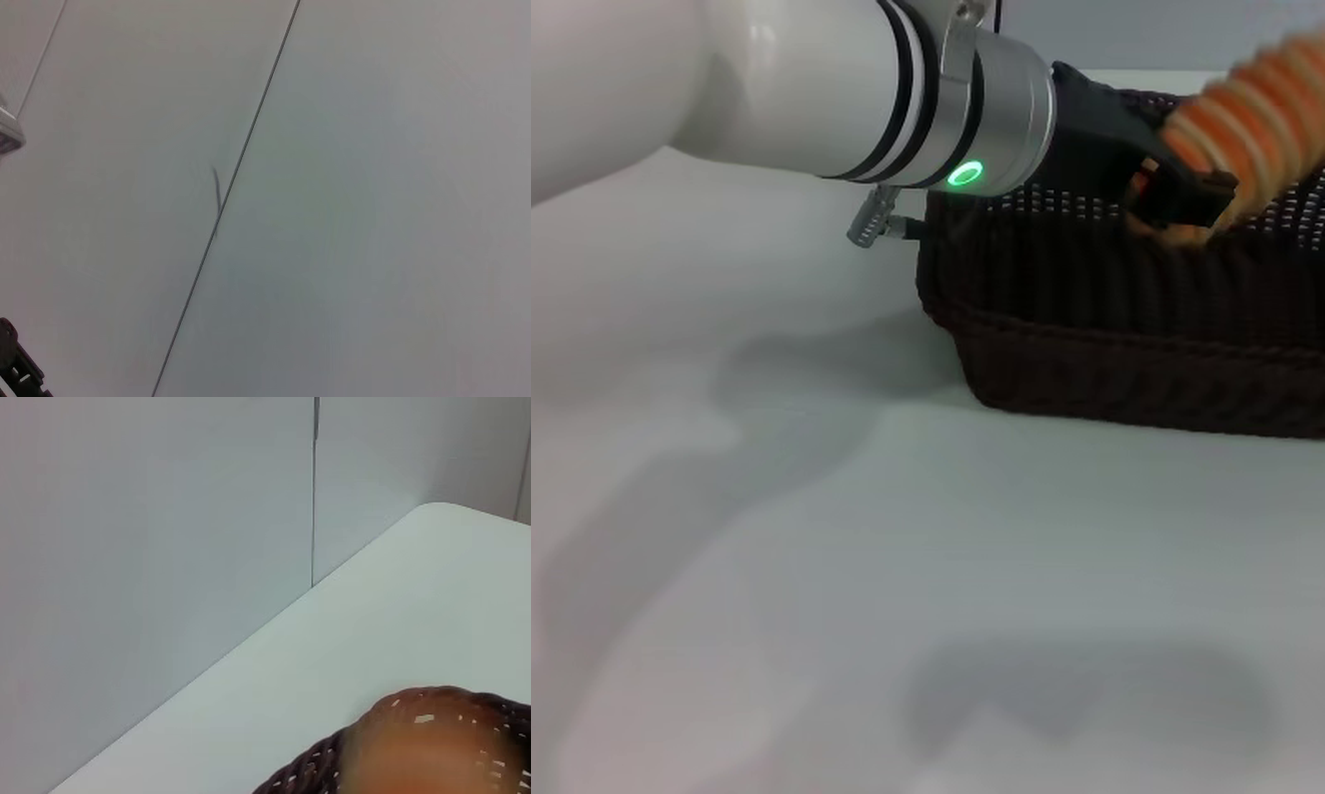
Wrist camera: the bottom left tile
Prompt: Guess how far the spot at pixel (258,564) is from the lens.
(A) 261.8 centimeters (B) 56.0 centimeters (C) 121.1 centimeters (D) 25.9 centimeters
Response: (B) 56.0 centimeters

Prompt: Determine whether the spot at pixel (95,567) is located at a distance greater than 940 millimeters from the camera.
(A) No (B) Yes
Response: (A) No

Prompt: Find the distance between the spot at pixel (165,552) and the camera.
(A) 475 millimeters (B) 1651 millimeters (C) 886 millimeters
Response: (A) 475 millimeters

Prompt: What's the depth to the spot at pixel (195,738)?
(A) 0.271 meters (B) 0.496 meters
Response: (B) 0.496 meters

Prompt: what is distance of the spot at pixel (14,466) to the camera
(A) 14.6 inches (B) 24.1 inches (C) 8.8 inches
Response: (A) 14.6 inches

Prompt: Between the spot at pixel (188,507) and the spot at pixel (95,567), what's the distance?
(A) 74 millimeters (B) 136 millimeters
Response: (A) 74 millimeters

